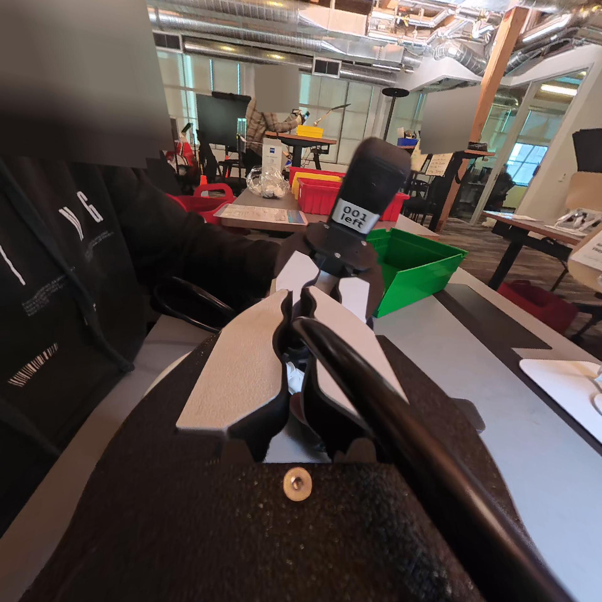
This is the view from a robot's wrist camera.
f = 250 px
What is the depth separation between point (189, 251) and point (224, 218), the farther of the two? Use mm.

399

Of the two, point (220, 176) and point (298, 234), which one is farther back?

point (220, 176)

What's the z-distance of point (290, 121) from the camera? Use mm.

2836

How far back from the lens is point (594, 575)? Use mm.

196

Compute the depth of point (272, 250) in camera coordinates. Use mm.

372

